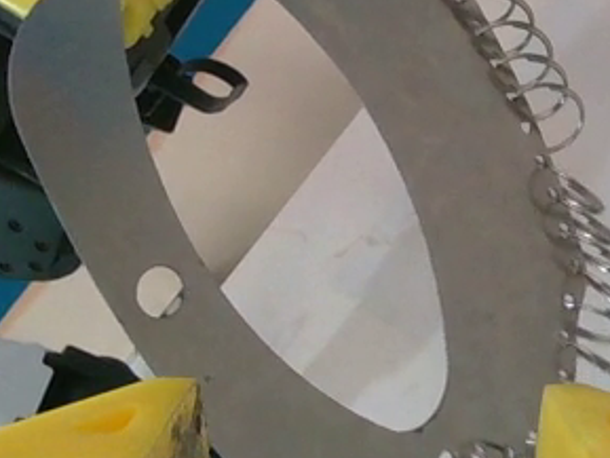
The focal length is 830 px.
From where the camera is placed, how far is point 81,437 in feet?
0.261

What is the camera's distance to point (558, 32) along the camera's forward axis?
0.572 metres

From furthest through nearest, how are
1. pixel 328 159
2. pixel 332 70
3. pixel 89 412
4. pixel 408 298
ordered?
pixel 332 70, pixel 328 159, pixel 408 298, pixel 89 412

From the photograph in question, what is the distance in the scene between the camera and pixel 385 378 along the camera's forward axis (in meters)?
0.515

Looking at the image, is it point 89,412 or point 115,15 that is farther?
point 115,15

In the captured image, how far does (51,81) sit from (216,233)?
0.682 m

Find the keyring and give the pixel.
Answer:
[102,144]

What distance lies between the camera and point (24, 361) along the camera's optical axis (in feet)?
1.631

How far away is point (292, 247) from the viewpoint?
71.8 cm

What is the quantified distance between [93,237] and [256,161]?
2.176 ft

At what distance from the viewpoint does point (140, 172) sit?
0.170 m

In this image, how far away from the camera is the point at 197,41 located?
77.3 cm

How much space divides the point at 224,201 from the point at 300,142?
0.313ft

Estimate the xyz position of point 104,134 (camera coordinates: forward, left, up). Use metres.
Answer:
(0.167, 0.040, 0.019)

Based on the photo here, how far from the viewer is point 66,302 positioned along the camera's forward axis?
831mm

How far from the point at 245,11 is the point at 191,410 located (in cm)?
72.2

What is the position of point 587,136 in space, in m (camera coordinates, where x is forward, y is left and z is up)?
(0.484, -0.169, 0.055)

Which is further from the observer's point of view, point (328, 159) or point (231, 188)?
point (231, 188)
